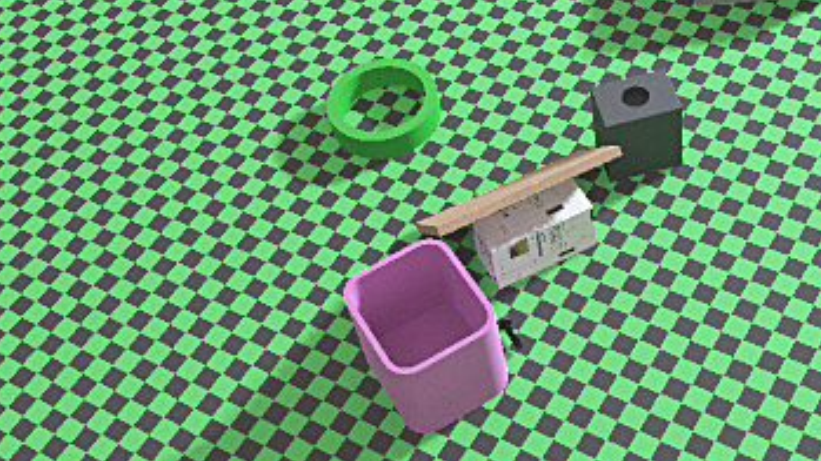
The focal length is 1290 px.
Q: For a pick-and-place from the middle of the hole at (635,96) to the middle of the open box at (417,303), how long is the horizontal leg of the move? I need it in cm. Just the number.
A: 24.9
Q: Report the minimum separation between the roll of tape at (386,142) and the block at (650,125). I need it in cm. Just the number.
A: 13.7
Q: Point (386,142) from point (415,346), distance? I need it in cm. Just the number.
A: 19.4
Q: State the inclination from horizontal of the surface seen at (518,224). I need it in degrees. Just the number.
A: 1
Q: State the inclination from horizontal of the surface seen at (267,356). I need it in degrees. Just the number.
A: 0
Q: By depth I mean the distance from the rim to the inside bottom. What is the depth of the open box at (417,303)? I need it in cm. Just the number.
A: 7.7
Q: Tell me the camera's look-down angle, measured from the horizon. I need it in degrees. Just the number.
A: 51
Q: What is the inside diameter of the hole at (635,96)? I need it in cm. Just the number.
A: 2.2
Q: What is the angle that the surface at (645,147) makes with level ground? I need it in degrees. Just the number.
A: 90
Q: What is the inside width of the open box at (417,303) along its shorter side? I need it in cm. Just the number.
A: 7.5
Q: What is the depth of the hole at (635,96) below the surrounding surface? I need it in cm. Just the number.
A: 1.1
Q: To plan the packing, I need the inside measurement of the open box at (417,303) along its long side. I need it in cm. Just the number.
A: 8.7
